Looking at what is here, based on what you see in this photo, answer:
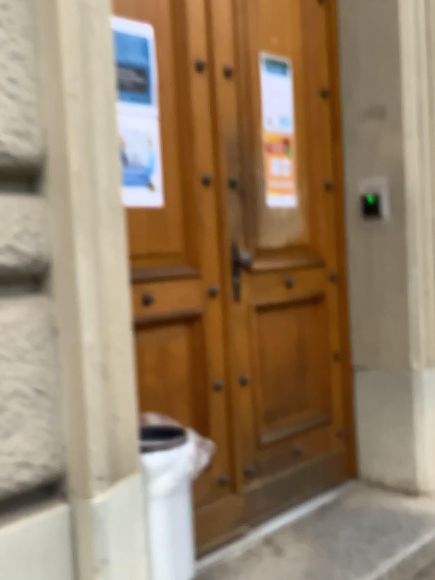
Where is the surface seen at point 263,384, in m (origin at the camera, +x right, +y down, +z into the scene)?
(0.18, 0.38, 3.21)

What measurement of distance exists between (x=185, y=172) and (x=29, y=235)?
109cm

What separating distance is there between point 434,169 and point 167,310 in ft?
4.80

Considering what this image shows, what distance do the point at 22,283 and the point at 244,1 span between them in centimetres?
178

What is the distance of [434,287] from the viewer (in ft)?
11.5

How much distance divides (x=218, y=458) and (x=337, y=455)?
2.62 feet

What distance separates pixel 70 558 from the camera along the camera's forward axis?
1.91m

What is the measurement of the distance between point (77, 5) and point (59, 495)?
1187 millimetres

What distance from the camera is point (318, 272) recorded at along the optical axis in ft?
11.7

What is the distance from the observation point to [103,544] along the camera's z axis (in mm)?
1992

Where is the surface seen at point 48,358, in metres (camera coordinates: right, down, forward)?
(-0.40, 0.16, 1.89)

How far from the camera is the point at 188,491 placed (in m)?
2.81

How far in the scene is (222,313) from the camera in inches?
118

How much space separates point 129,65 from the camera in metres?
2.66

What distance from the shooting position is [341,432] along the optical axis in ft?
11.9

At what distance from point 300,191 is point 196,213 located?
742 mm

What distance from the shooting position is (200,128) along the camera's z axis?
292 cm

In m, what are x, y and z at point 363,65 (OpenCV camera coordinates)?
(0.63, -0.98, 3.51)
